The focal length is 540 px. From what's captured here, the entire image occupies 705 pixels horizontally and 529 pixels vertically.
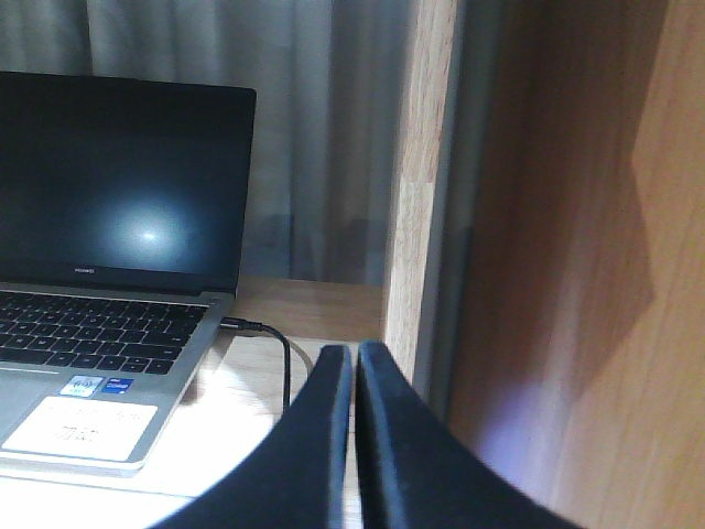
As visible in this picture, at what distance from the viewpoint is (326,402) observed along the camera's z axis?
0.293 feet

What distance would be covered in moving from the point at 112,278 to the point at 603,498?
47.2 centimetres

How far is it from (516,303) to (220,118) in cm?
35.5

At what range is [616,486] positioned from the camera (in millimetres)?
372

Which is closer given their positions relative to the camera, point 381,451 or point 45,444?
point 381,451

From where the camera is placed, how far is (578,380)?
1.346 ft

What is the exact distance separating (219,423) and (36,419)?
12.0 cm

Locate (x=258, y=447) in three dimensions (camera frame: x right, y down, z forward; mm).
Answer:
(-14, 29, 77)

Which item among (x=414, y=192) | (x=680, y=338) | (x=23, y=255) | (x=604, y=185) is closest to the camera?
(x=414, y=192)

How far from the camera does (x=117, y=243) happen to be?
1.807 ft

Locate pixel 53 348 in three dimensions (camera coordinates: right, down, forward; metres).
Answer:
(-0.245, 0.083, 0.441)

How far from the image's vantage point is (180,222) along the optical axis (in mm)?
554

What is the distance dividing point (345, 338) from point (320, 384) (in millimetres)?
428

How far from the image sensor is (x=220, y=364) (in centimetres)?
45.8

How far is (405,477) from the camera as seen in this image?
0.226ft

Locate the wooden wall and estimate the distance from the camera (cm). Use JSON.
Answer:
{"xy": [573, 276], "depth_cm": 41.9}

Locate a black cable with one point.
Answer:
[288,369]

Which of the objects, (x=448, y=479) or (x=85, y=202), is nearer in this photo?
(x=448, y=479)

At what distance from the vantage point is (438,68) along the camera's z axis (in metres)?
0.26
